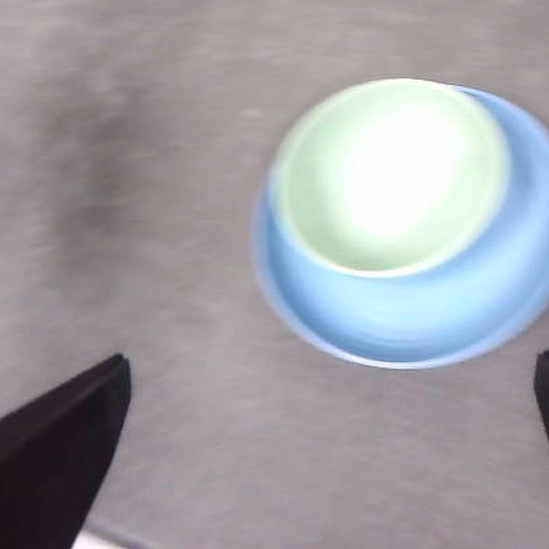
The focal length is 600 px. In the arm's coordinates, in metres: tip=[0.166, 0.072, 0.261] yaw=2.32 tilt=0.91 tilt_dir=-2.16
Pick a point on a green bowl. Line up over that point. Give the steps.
Green bowl: at (391, 174)
Where the gripper would land: (453, 490)
Offset right in the picture: about -0.023 m
Offset up in the picture: about 0.204 m
Picture right, in the arm's axes = (cos(yaw), sin(yaw)) = (cos(2.32), sin(2.32)) = (-0.681, 0.732)
Picture up, in the arm's axes = (-sin(yaw), cos(yaw)) = (-0.732, -0.681)
Move = offset right * picture right + offset up * picture up = -0.023 * (-0.681, 0.732) + 0.204 * (-0.732, -0.681) = (-0.134, -0.156) m
Target = tip + move = (0.166, 0.072) + (-0.134, -0.156) = (0.032, -0.084) m
Length of the move = sqrt((-0.134)^2 + (-0.156)^2) = 0.206 m
Lined up before moving (within 0.02 m)? 0.206 >= 0.02, so no
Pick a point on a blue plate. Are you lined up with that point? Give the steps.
Blue plate: at (442, 316)
Where the gripper would land: (453, 490)
Offset right in the picture: about 0.003 m
Offset up in the picture: about 0.097 m
Picture right, in the arm's axes = (cos(yaw), sin(yaw)) = (cos(2.32), sin(2.32)) = (-0.681, 0.732)
Picture up, in the arm's axes = (-sin(yaw), cos(yaw)) = (-0.732, -0.681)
Move = offset right * picture right + offset up * picture up = 0.003 * (-0.681, 0.732) + 0.097 * (-0.732, -0.681) = (-0.073, -0.064) m
Target = tip + move = (0.166, 0.072) + (-0.073, -0.064) = (0.093, 0.008) m
Length of the move = sqrt((-0.073)^2 + (-0.064)^2) = 0.097 m
Lined up (within 0.02 m)? 0.097 >= 0.02, so no
